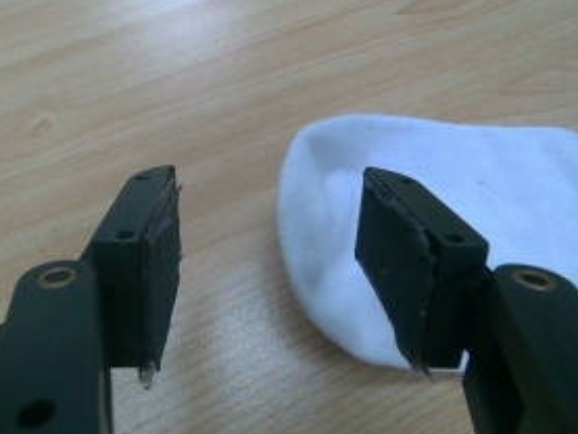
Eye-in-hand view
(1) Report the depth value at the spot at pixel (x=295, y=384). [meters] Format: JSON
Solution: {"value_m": 0.125}
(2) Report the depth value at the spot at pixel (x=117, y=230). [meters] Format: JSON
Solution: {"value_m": 0.077}
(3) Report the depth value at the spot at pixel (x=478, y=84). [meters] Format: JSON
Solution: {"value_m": 0.183}
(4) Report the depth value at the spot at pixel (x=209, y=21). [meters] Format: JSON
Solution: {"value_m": 0.191}
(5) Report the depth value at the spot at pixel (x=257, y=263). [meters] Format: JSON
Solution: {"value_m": 0.141}
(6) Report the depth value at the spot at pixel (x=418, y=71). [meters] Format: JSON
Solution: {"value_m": 0.185}
